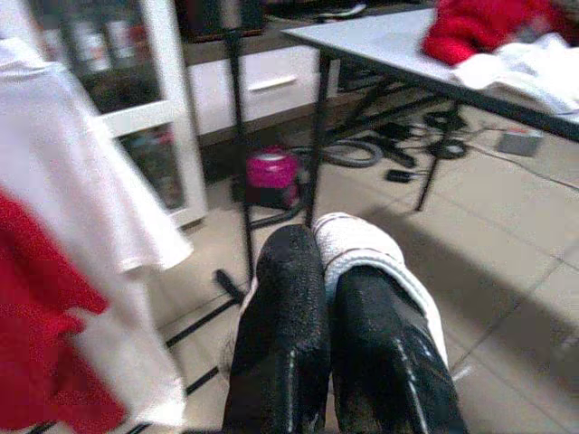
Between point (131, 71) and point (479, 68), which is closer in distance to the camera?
point (479, 68)

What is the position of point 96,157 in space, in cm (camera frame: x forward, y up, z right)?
(41.5, 6.6, -22.4)

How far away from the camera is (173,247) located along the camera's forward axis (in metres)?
0.486

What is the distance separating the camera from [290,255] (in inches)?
2.79

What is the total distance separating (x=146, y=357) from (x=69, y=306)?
271 mm

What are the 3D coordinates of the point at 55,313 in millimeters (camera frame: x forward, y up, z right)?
(464, -125, -302)

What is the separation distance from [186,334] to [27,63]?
77.7cm

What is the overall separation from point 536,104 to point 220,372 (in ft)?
2.786

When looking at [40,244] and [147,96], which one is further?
[147,96]

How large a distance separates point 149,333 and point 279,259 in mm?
661

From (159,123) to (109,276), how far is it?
0.630 meters

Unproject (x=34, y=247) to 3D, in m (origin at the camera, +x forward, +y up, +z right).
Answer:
(0.400, -0.035, -0.283)

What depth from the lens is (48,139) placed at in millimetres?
400

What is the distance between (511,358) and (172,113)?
112.7cm

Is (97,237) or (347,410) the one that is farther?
(97,237)

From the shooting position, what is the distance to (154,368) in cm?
72.1

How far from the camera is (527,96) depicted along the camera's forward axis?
420mm

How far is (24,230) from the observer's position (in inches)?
15.29

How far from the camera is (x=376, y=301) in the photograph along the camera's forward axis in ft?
0.209

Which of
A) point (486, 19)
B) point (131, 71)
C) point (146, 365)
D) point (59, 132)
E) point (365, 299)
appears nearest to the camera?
point (365, 299)

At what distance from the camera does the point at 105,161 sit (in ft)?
1.376

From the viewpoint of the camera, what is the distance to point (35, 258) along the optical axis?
40.6 cm

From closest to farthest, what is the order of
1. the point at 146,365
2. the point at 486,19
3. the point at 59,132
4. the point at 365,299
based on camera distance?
the point at 365,299 < the point at 59,132 < the point at 486,19 < the point at 146,365
